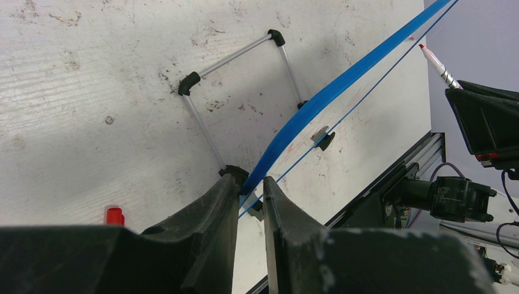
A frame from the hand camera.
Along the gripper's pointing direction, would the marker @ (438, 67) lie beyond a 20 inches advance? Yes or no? no
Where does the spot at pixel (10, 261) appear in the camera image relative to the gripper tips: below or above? below
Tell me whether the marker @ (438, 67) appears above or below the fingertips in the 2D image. above
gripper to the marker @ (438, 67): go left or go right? right
